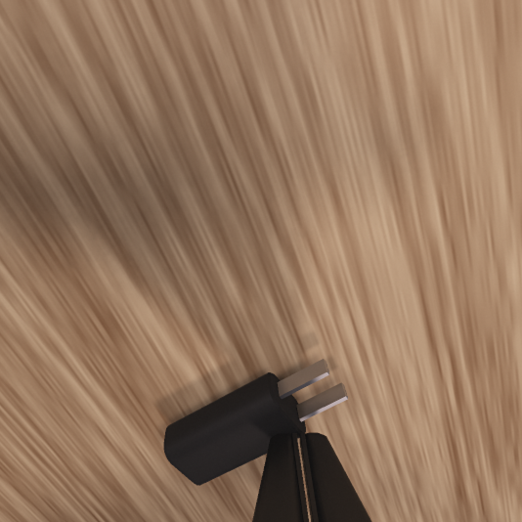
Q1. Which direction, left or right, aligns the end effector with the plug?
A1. Left

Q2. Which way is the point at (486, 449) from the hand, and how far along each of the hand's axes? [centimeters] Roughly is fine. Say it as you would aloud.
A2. Right eight centimetres, down three centimetres, forward two centimetres

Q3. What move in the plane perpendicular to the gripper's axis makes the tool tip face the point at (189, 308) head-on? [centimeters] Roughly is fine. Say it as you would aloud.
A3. Left three centimetres, up four centimetres

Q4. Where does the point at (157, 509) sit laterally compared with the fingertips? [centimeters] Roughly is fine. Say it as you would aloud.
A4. Left five centimetres

